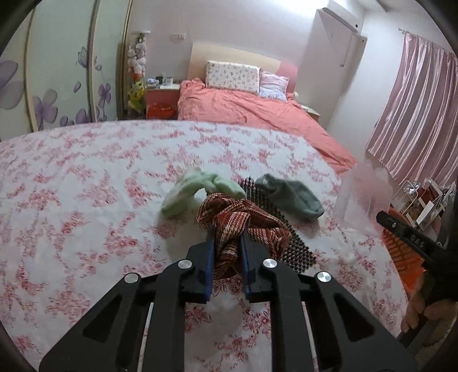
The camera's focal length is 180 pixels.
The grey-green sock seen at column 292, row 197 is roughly 5.1 cm across.
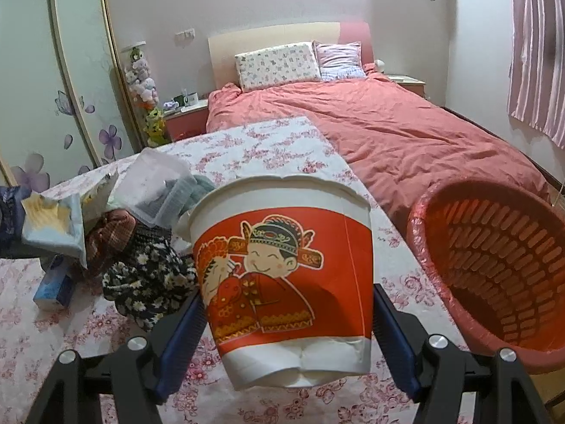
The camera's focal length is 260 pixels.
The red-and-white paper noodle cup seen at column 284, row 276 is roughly 6.9 cm across.
